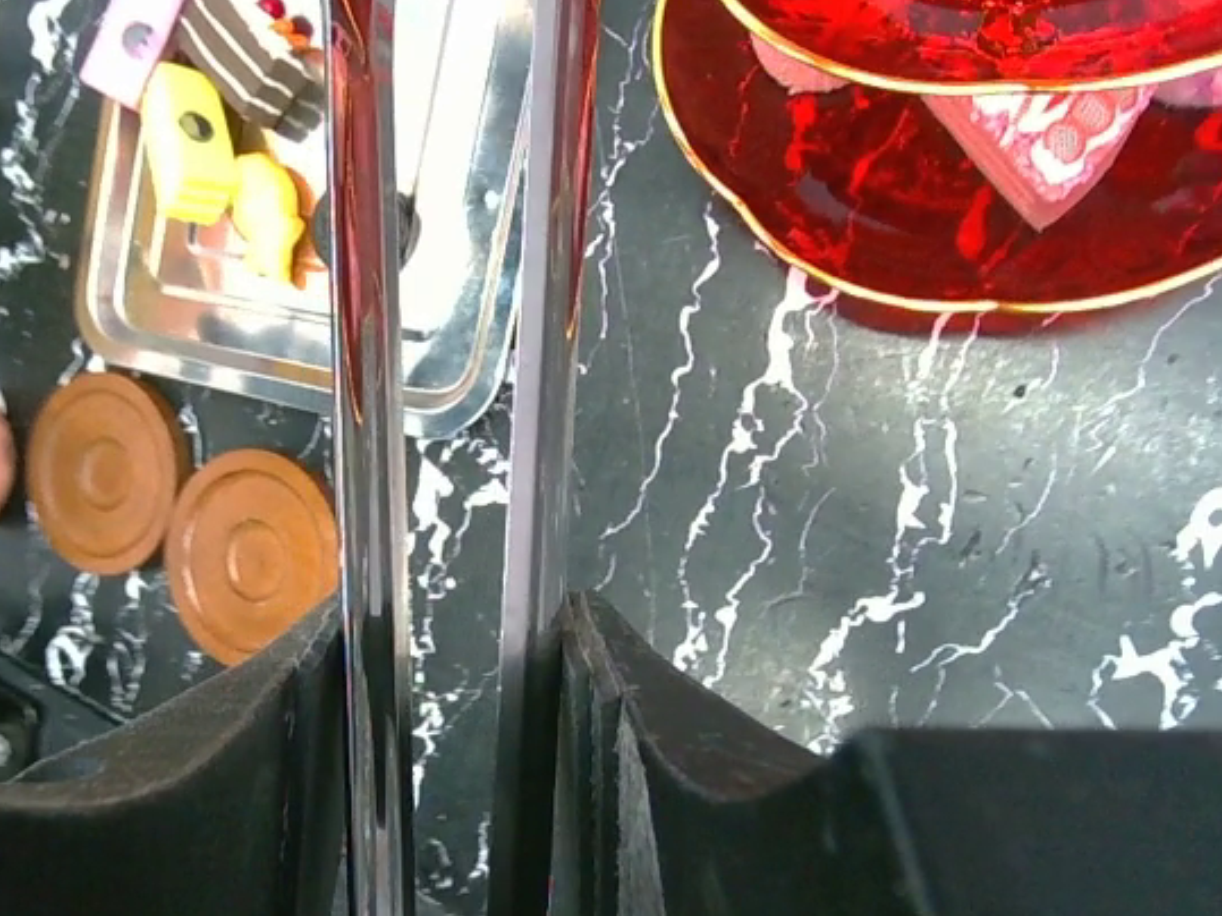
The picture puts the silver tray seen at (171, 302) at a depth of 463 millimetres.
The estimate for the length of the yellow sweet seen at (266, 198) is 62 millimetres.
Seen from the camera, the yellow sweet seen at (266, 198) lies at a depth of 414 millimetres.
